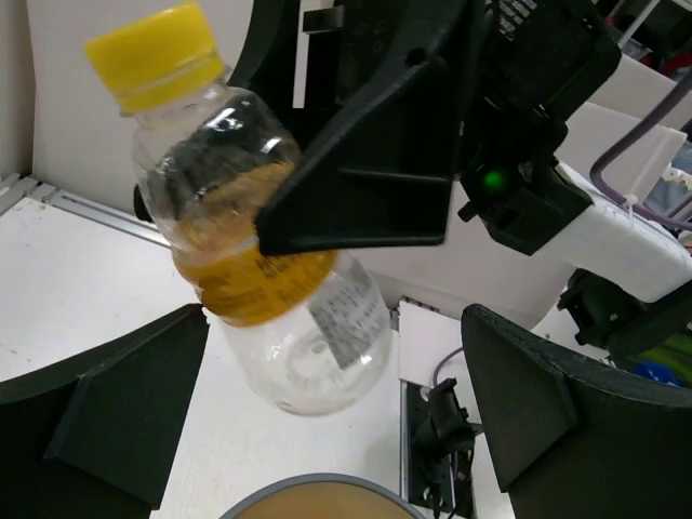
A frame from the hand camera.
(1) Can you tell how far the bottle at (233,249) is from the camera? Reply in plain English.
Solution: About 0.116 metres from the camera.
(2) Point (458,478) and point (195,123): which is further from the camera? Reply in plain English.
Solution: Probably point (458,478).
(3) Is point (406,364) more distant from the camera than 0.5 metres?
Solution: yes
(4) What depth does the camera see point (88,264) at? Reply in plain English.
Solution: It's 0.650 metres away.
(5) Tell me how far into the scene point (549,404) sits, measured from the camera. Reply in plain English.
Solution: I'd estimate 0.085 metres.
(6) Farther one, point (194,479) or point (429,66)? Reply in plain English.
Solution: Point (194,479) lies farther out.
